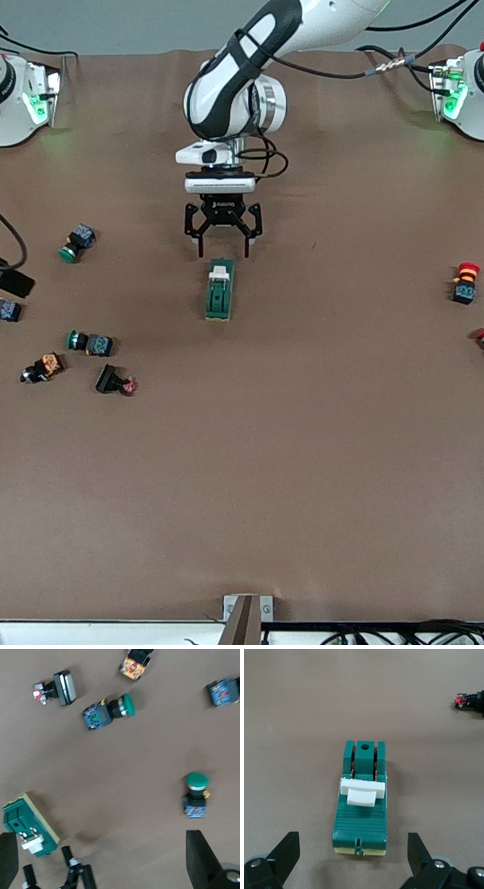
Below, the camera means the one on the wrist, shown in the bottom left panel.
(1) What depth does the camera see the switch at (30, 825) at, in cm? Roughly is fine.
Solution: 50 centimeters
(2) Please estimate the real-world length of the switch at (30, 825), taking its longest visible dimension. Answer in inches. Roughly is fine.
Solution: 5 inches
